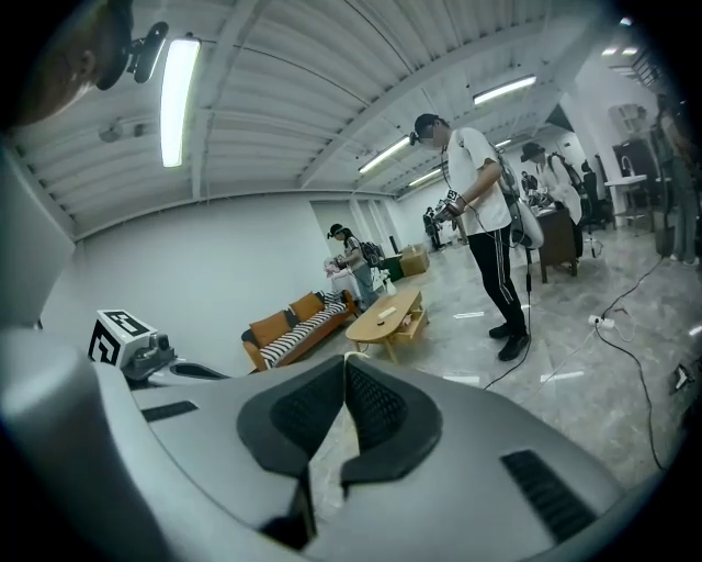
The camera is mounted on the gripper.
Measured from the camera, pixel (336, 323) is 242.7 cm away.
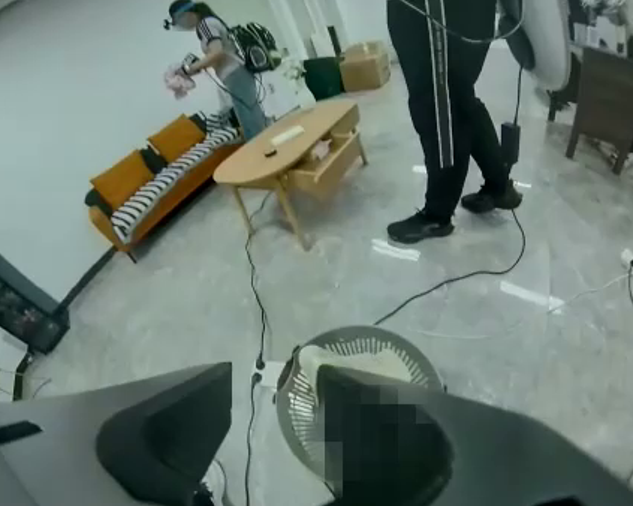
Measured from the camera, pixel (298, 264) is 110.1 cm away.
